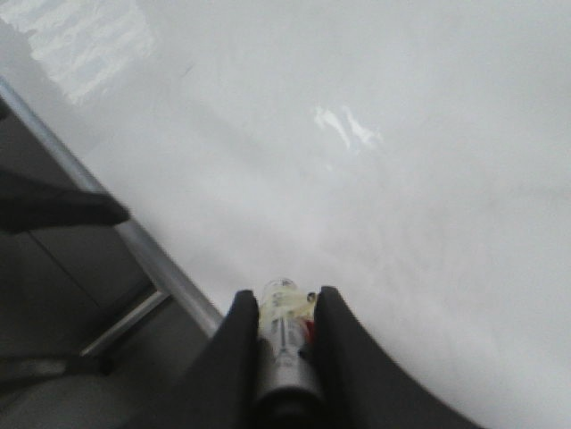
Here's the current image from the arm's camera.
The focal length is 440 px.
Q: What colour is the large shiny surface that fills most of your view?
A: The large shiny surface is white.
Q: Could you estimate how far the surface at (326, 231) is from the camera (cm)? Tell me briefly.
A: Relative to the camera, the surface at (326, 231) sits at a depth of 24.6 cm.
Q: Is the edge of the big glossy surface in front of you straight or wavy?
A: The edge of the surface is straight.
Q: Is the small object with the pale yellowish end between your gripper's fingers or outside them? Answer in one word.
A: Between
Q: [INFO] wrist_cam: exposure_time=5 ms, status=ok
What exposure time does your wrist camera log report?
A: The log reports an exposure time of 5 ms.
